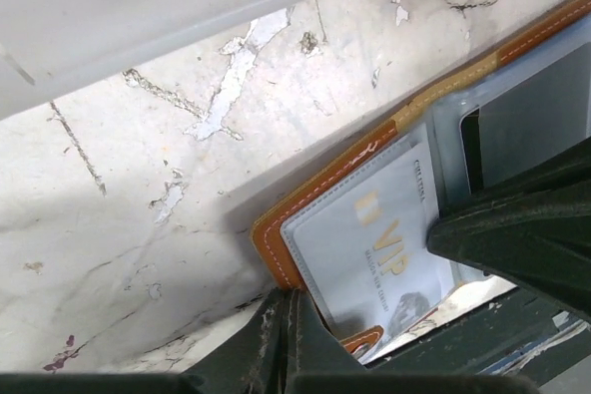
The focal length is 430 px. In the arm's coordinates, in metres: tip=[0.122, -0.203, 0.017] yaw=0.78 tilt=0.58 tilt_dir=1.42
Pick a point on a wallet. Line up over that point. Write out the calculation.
Wallet: pixel (519, 105)
Going straight down, the gripper lands at: (279, 286)
Error right in the image ≈ 0.090 m
Error up in the image ≈ 0.057 m
Image right, in the arm's axes = (cos(yaw), sin(yaw)) = (cos(0.78), sin(0.78)) = (0.711, 0.703)
Image up, in the arm's axes = (-sin(yaw), cos(yaw)) = (-0.703, 0.711)
Move = error right · image right + error up · image up = 0.090 · (0.711, 0.703) + 0.057 · (-0.703, 0.711) = (0.024, 0.104) m
Goal = tip + move = (0.122, -0.203) + (0.024, 0.104) = (0.146, -0.099) m
Distance to move = √(0.024² + 0.104²) = 0.107 m
Already lined up (within 0.02 m)? 0.107 ≥ 0.02, so no
